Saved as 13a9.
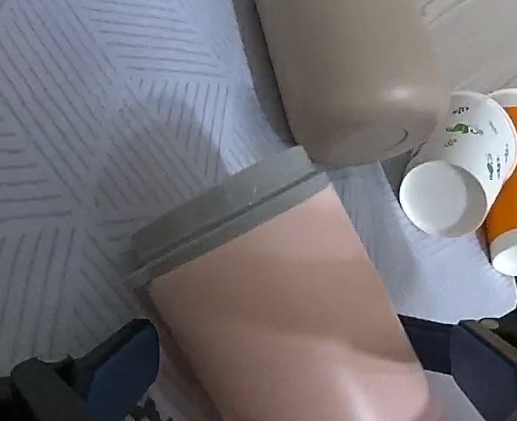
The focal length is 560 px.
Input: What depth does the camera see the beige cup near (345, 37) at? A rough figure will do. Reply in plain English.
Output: Looks like 21 centimetres.
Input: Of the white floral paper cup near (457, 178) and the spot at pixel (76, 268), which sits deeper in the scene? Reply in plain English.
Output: The white floral paper cup near (457, 178) sits farther back.
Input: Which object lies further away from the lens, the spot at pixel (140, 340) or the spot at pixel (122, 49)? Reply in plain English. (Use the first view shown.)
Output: The spot at pixel (122, 49) sits farther back.
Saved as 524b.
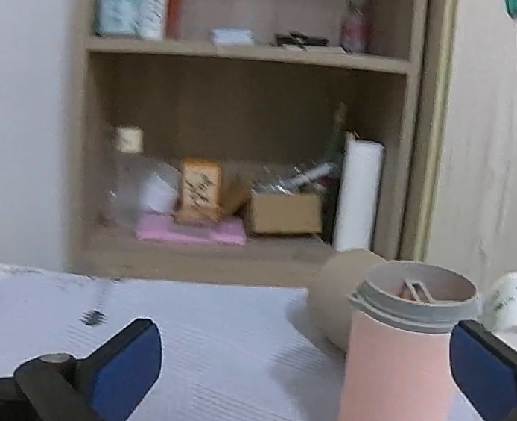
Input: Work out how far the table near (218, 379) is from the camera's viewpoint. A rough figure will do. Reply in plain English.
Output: 36 centimetres, roughly.
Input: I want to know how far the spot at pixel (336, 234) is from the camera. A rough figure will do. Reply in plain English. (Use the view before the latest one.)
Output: Estimated at 14 centimetres.
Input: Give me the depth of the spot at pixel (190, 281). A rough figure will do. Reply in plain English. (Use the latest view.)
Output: About 77 centimetres from the camera.
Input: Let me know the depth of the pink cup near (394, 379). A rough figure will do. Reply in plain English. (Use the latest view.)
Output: Roughly 25 centimetres.
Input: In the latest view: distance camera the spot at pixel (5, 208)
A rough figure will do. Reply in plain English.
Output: Somewhere near 109 centimetres.
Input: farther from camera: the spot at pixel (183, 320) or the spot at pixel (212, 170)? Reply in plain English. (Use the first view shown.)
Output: The spot at pixel (212, 170) is the farther one.
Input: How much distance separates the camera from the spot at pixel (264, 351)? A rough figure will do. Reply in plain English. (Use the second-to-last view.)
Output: 13 centimetres from the camera.
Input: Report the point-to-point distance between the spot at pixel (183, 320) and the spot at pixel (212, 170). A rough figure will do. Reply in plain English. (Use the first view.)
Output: They're about 8 centimetres apart.
